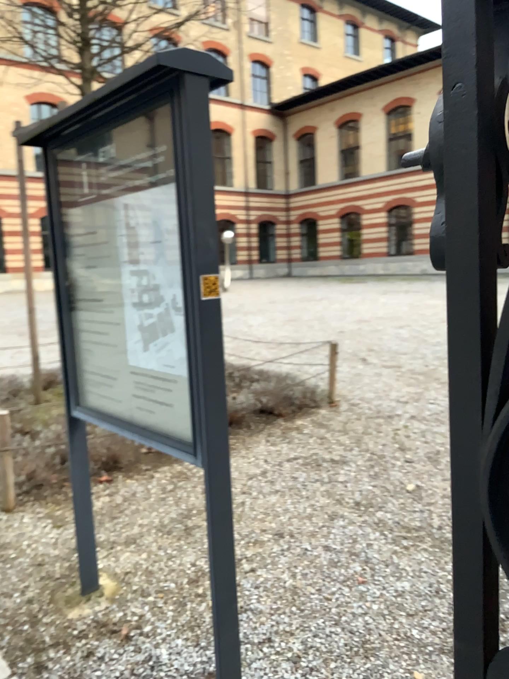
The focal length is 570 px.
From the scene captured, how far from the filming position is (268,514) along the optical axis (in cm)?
318

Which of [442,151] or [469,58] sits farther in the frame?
[442,151]

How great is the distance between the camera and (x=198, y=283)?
1603 millimetres

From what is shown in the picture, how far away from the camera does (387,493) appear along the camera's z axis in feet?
11.0

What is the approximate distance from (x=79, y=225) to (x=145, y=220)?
52 centimetres

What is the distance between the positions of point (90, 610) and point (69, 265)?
57.2 inches

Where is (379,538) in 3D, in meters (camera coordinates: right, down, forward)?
(0.63, 1.03, 2.85)

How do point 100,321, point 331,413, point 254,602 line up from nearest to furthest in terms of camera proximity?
point 100,321 < point 254,602 < point 331,413

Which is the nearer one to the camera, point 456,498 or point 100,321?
point 456,498

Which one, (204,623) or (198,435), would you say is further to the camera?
(204,623)

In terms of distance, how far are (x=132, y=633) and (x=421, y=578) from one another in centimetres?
125

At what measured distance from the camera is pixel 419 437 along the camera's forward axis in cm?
423

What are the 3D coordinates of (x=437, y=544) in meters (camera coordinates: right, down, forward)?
(0.90, 1.04, 2.79)

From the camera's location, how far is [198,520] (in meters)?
3.11

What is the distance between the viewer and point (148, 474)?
376 centimetres

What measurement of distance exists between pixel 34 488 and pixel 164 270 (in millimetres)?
2394

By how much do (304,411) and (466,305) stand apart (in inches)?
183

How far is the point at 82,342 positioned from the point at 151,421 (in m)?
0.57

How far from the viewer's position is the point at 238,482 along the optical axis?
3674 millimetres

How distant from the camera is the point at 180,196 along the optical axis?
1.56 m

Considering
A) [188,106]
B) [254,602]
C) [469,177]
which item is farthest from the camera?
[254,602]

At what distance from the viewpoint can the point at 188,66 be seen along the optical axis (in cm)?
153

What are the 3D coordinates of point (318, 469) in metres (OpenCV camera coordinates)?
(0.43, 0.91, 3.75)
